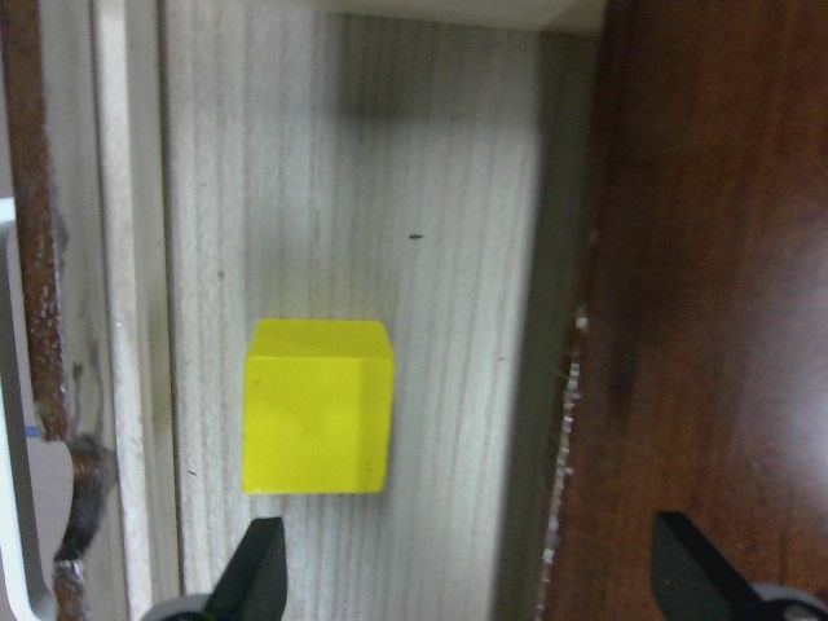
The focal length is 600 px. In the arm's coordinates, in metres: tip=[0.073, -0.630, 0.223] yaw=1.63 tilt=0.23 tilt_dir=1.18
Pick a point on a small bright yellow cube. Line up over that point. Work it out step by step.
Small bright yellow cube: at (317, 375)
Where the gripper would land: (401, 403)
Error right in the image ≈ -0.035 m
Error up in the image ≈ 0.030 m
Image right, in the arm's axes = (cos(yaw), sin(yaw)) = (cos(1.63), sin(1.63)) = (-0.059, 0.998)
Image up, in the arm's axes = (-sin(yaw), cos(yaw)) = (-0.998, -0.059)
Move = error right × image right + error up × image up = -0.035 × (-0.059, 0.998) + 0.030 × (-0.998, -0.059) = (-0.028, -0.037) m
Goal = tip + move = (0.073, -0.630) + (-0.028, -0.037) = (0.045, -0.667) m
Length of the move = √((-0.028)² + (-0.037)²) = 0.046 m
Lined up before the move (within 0.02 m)? 0.046 ≥ 0.02, so no
